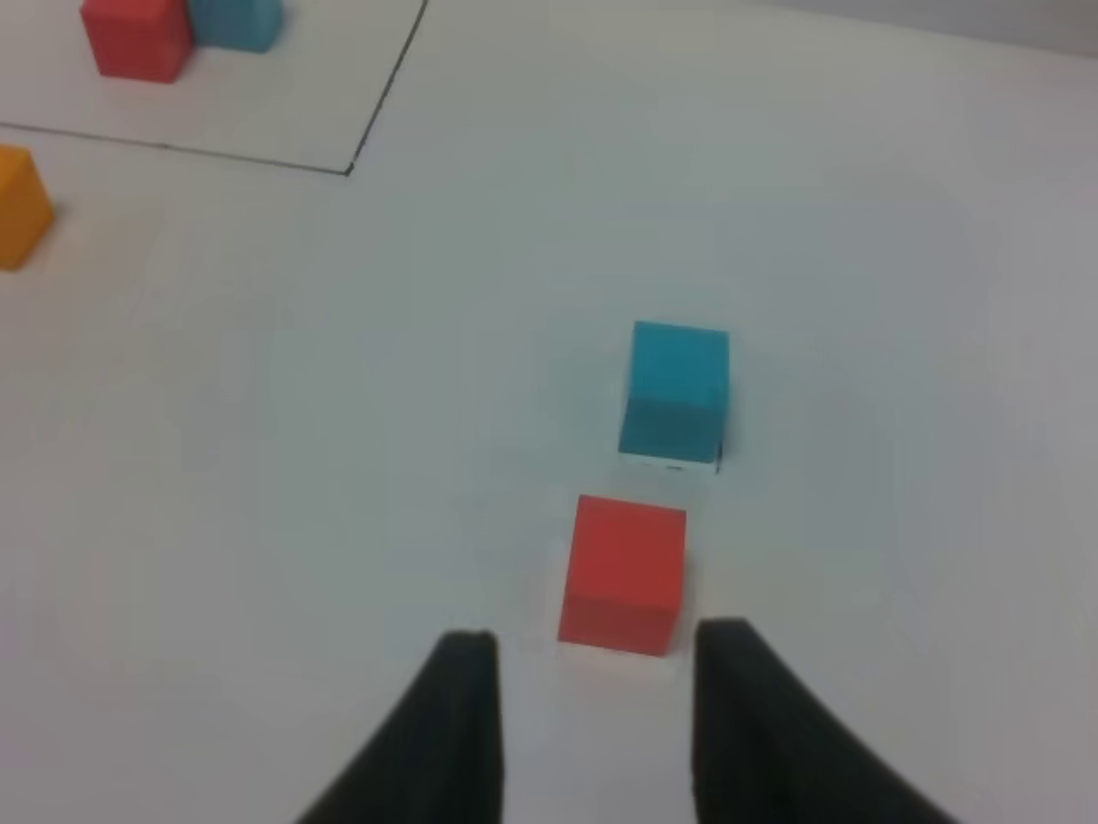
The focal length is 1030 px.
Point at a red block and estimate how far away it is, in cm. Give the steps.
Pixel: (623, 591)
Edge pixels: (615, 648), (637, 505)
Size in the image = √((637 - 615)² + (648 - 505)²) = 145 px
Real size ≈ 5.1 cm
Depth = focal length · real size / size in the image = 1030 · 5.1 / 145 = 36.2 cm
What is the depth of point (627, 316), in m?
0.474
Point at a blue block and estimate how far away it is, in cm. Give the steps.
Pixel: (680, 393)
Edge pixels: (670, 459), (686, 329)
Size in the image = √((686 - 670)² + (459 - 329)²) = 131 px
Real size ≈ 5.3 cm
Depth = focal length · real size / size in the image = 1030 · 5.3 / 131 = 41.7 cm
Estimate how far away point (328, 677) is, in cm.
35.6
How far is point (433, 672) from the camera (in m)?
0.104
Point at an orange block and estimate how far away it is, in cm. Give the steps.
Pixel: (28, 201)
Edge pixels: (26, 150), (26, 256)
Size in the image = 256 - 150 = 106 px
Real size ≈ 4.7 cm
Depth = focal length · real size / size in the image = 1030 · 4.7 / 106 = 45.7 cm
